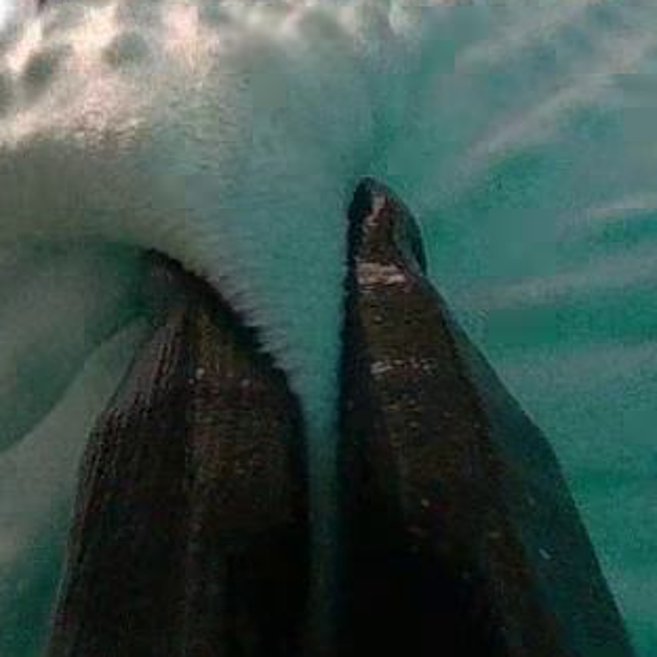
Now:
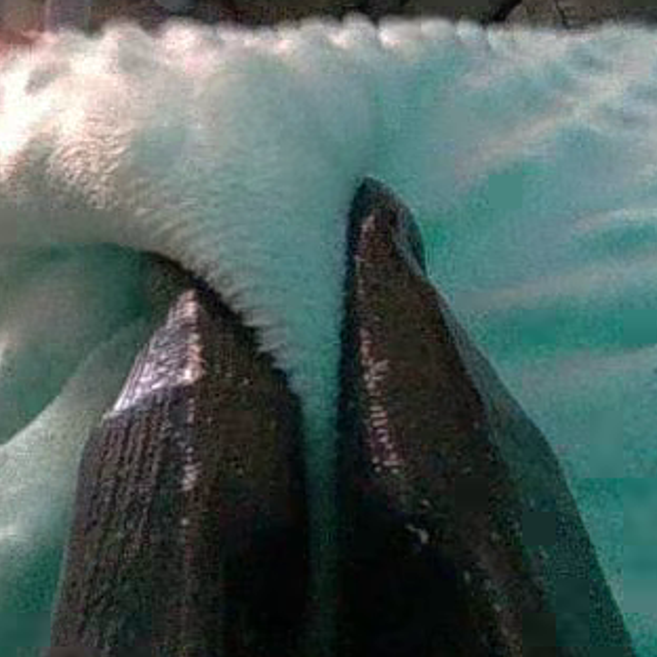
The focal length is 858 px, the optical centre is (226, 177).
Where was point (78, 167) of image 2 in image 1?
moved
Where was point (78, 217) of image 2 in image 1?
moved
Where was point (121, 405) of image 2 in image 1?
on the gripper
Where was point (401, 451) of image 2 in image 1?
on the gripper
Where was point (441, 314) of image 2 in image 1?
on the gripper
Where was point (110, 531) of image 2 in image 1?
on the gripper
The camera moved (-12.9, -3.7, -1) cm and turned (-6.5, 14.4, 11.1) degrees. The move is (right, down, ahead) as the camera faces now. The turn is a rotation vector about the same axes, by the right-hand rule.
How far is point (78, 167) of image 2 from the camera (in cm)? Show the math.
Match in image 1: it moved, so can't triangulate
Depth by eye ≈ 8.9 cm
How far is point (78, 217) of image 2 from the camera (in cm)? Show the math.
Match in image 1: it moved, so can't triangulate
Depth by eye ≈ 9.0 cm
